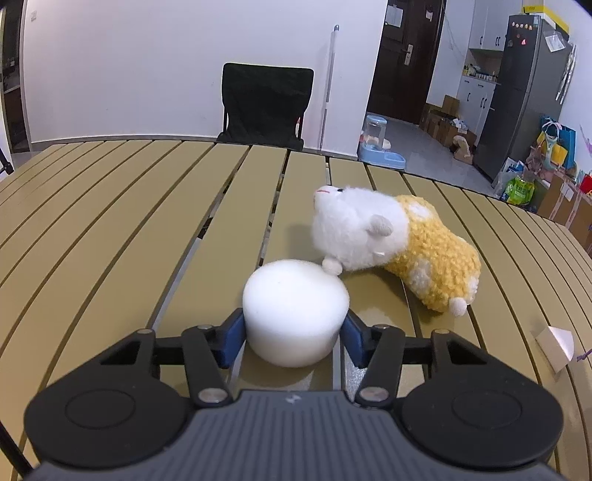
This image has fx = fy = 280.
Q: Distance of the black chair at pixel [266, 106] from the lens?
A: 39.5 inches.
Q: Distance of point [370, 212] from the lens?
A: 6.4 inches.
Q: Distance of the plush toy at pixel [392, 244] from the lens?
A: 6.8 inches.
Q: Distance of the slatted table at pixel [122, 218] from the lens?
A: 9.3 inches.
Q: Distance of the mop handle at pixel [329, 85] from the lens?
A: 52.5 inches.
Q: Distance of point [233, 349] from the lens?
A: 4.3 inches.
